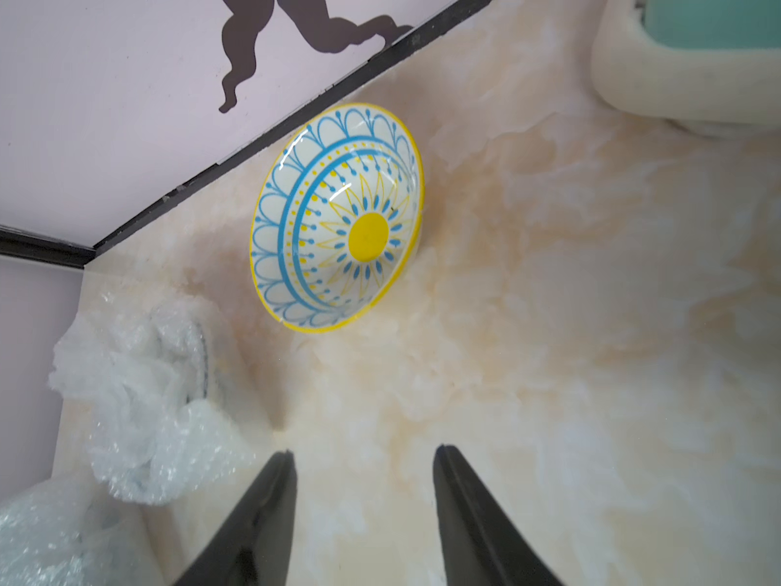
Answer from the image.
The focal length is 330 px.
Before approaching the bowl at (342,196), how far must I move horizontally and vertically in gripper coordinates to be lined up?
1.8 cm left, 3.6 cm up
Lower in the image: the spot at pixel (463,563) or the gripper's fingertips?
the spot at pixel (463,563)
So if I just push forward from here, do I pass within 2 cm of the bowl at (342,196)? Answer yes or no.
no
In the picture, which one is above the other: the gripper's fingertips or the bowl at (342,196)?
the bowl at (342,196)
